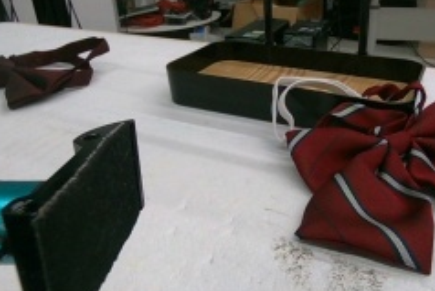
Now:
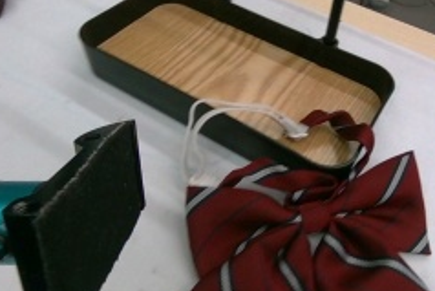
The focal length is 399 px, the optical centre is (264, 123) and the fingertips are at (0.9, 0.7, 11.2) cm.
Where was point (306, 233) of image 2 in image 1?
[395, 151]
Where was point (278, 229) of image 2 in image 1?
[372, 149]
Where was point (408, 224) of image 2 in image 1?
out of view
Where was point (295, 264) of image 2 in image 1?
[394, 172]
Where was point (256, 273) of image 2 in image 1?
[365, 175]
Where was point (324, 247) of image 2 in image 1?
[414, 159]
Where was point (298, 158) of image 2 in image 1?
[371, 102]
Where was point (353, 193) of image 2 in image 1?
[422, 122]
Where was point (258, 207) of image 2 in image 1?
[349, 138]
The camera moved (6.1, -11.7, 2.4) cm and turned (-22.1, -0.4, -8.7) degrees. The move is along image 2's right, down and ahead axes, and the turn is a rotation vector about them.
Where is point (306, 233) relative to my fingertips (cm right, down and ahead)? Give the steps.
Same point in image 1: (395, 151)
Lens distortion: small
Corrected for the turn = (395, 151) rotated by (22.1, 0.4, 8.7) degrees = (409, 14)
Disparity in y = 14 - 233 = -219 px
Pixels from centre = 14 - 123 = -109 px
Depth = (focal length × move down - pixels from centre × move ahead) / disparity = (399 × (-11.7) - (-109) × 2.4) / (-219) = (-4668.3 - (-261.6)) / (-219) = -4406.7 / (-219) = 20.1 cm
Right of the camera = (x - centre x) × depth / focal length = (306 - 264) × 20.1 / 399 = 2.1 cm
Down from the camera = (y - centre y) × depth / focal length = (233 - 123) × 20.1 / 399 = 5.5 cm
From the fingertips = (right, down, depth) - fingertips = (2.1, 5.5, 20.1) - (0.9, 0.7, 11.2) = (1.2, 4.8, 8.9) cm
Between the fingers? no
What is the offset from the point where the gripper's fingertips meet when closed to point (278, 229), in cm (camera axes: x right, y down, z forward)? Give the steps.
Same point in image 1: (372, 149)
Lens distortion: small
Corrected for the turn = (372, 149) rotated by (22.1, 0.4, 8.7) degrees = (386, 9)
Disparity in y = 9 - 229 = -220 px
Pixels from centre = 9 - 123 = -114 px
Depth = (focal length × move down - pixels from centre × move ahead) / disparity = (399 × (-11.7) - (-114) × 2.4) / (-220) = (-4668.3 - (-273.6)) / (-220) = -4394.7 / (-220) = 20.0 cm
Right of the camera = (x - centre x) × depth / focal length = (278 - 264) × 20.0 / 399 = 0.7 cm
Down from the camera = (y - centre y) × depth / focal length = (229 - 123) × 20.0 / 399 = 5.3 cm
From the fingertips = (right, down, depth) - fingertips = (0.7, 5.3, 20.0) - (0.9, 0.7, 11.2) = (-0.2, 4.6, 8.8) cm
Between the fingers? no
